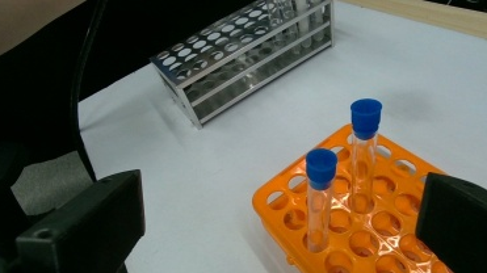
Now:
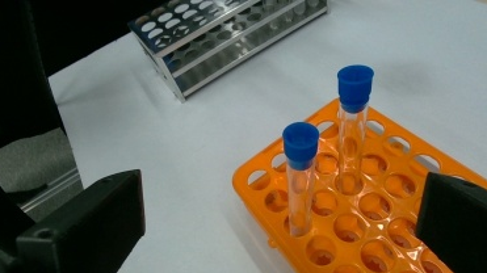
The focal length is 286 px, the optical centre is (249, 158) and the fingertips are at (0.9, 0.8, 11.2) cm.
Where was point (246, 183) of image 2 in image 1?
[265, 203]
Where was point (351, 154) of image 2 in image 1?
[362, 176]
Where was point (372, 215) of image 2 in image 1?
[383, 232]
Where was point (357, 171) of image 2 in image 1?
[369, 191]
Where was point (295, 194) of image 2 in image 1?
[313, 213]
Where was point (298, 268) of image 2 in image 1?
out of view
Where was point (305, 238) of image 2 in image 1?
[323, 253]
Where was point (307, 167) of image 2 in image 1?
[327, 187]
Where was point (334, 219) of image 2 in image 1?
[349, 236]
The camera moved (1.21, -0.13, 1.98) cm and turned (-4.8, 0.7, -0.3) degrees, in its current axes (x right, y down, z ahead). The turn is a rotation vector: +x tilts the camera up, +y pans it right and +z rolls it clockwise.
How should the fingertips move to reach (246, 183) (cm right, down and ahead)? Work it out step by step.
Match in image 1: (265, 203)
Lens distortion: small
With the camera's turn undone = (265, 203) rotated by (4.8, -0.7, 0.3) degrees = (261, 179)
Disparity in x = 261 - 246 = 15 px
Pixels from centre = 261 - 249 = 12 px
Depth = (focal length × move right - pixels from centre × move ahead) / disparity = (286 × 1.21 - 12 × 1.98) / 15 = (346.06 - 23.76) / 15 = 322.3 / 15 = 21.5 cm
Right of the camera = (x - centre x) × depth / focal length = (246 - 249) × 21.5 / 286 = -0.2 cm
Down from the camera = (y - centre y) × depth / focal length = (183 - 158) × 21.5 / 286 = 1.9 cm
Offset = (right, down, depth) - fingertips = (-0.2, 1.9, 21.5) - (0.9, 0.8, 11.2) = (-1.1, 1.1, 10.3) cm
Between the fingers? no
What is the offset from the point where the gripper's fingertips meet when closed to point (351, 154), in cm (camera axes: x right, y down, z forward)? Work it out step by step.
Match in image 1: (362, 176)
Lens distortion: small
With the camera's turn undone = (362, 176) rotated by (4.8, -0.7, 0.3) degrees = (358, 153)
Disparity in x = 358 - 351 = 7 px, too small to triangulate
Depth by eye ≈ 16.7 cm
Right of the camera = (x - centre x) × depth / focal length = (351 - 249) × 16.7 / 286 = 6.0 cm
Down from the camera = (y - centre y) × depth / focal length = (154 - 158) × 16.7 / 286 = -0.2 cm
Offset = (right, down, depth) - fingertips = (6.0, -0.2, 16.7) - (0.9, 0.8, 11.2) = (5.1, -1.0, 5.5) cm
Between the fingers? no
